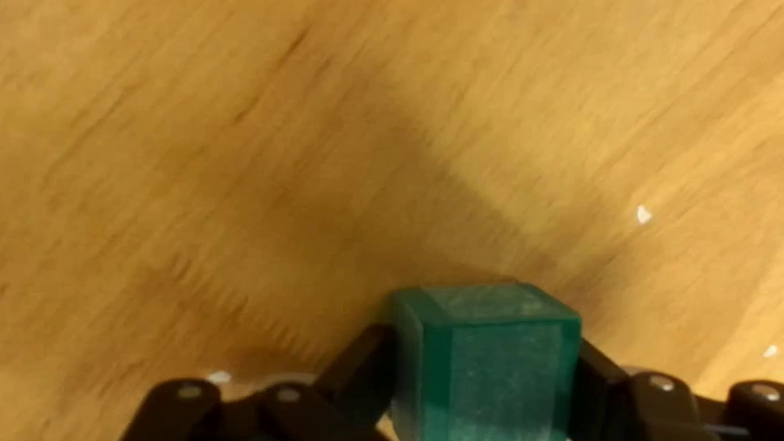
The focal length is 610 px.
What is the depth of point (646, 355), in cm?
17.9
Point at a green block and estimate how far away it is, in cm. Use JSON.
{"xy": [488, 335], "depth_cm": 13.3}
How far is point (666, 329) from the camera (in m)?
0.178
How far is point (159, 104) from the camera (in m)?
0.130
